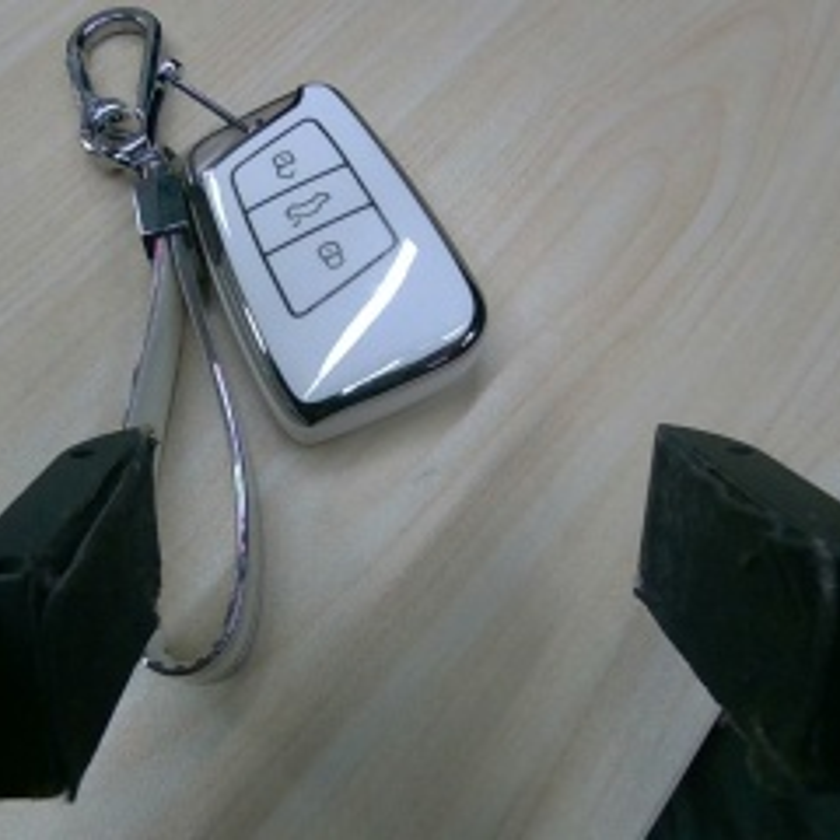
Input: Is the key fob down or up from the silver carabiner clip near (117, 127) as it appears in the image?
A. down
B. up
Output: A. down
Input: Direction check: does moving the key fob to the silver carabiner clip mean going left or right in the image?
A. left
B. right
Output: A. left
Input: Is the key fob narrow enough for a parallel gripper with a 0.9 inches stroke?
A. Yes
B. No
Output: B. No
